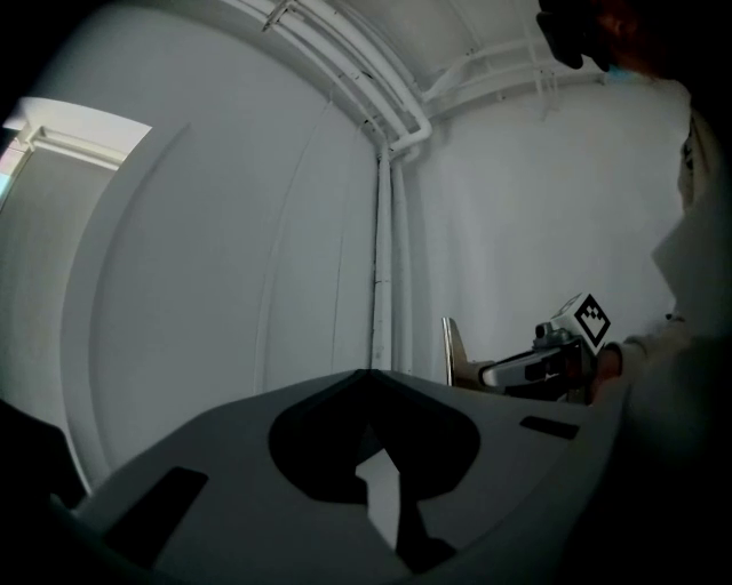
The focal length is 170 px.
If I drew a straight line from the surface at (469, 182) to the surface at (376, 168), how long would it be in m?

0.736 m

Tell me how far into the scene the surface at (376, 168) sits, measured from the camera. [m]

1.122 m

The surface at (442, 351) is less than 3 m from camera, true?

yes

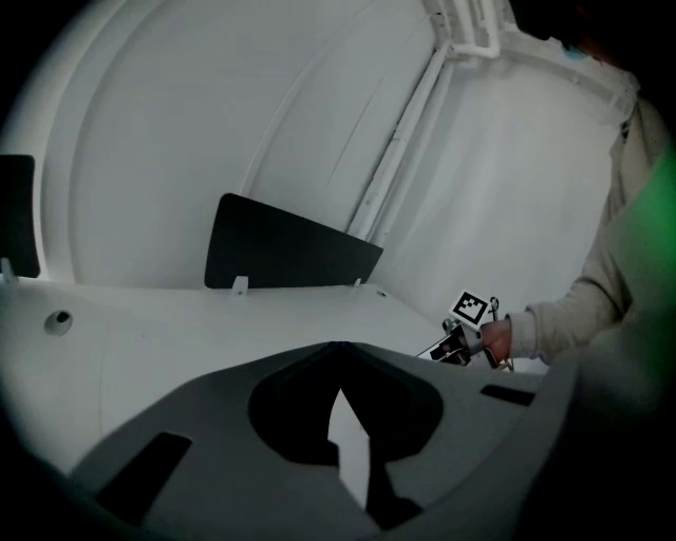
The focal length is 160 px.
If I drew a straight line from the surface at (284, 206) to the surface at (288, 145), how long would it be in m?

0.196 m

Tell me how far into the scene the surface at (284, 206) sits, measured from the camera. [m]

0.503 m

The surface at (336, 201) is less than 0.35 m from camera, true?

no

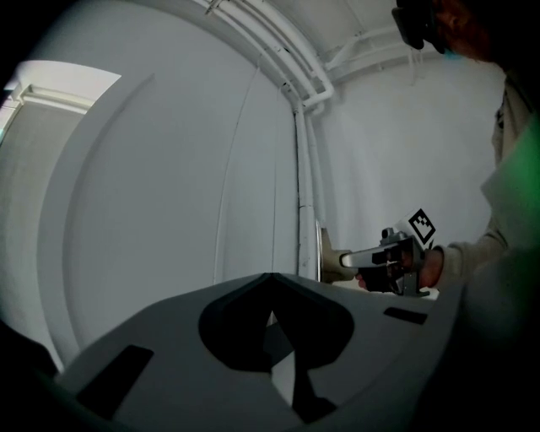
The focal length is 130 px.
If I drew a straight line from the surface at (335, 170) to the surface at (223, 182), how long would it be in m?

1.138 m

Tell me how far into the scene the surface at (269, 105) sits, measured from the camera. [m]

0.770 m

The surface at (155, 224) is less than 0.66 m from camera, true?

yes

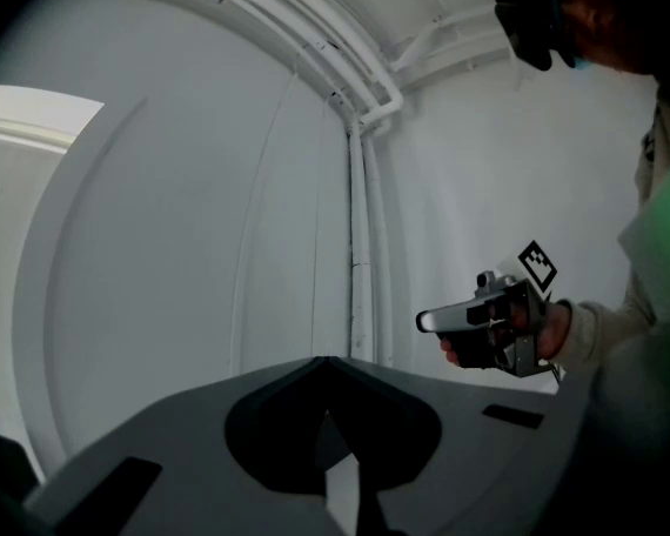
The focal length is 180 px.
If I drew a straight line from the surface at (402, 279) to the surface at (383, 146), how long would it be in m?

1.261 m

Tell me how far into the scene the surface at (180, 332) sits, measured from the camera. [m]

0.301 m

The surface at (383, 146) is less than 0.7 m from camera, true?

no

